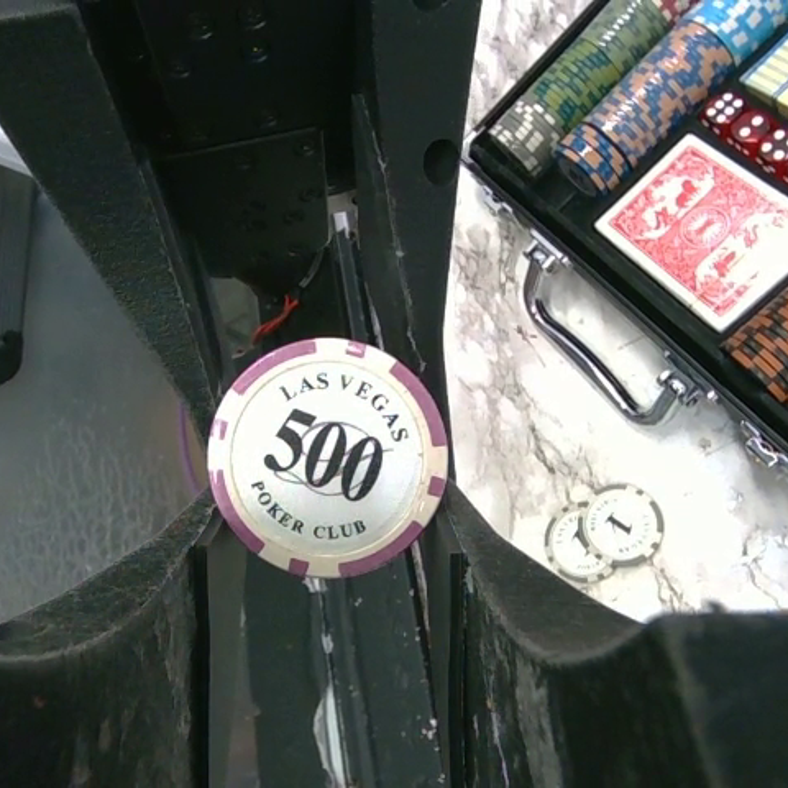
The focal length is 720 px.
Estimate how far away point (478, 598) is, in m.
0.08
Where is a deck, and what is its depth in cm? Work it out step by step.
Location: (718, 222)
Edges: (665, 287), (757, 178)
Apparent span = sqrt((757 - 665)**2 + (287 - 178)**2) = 143 px
Actual span ~ 6.6 cm
Distance = focal length * actual span / apparent span = 720 * 6.6 / 143 = 33.2 cm
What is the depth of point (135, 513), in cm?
54.6
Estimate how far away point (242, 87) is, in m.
0.14
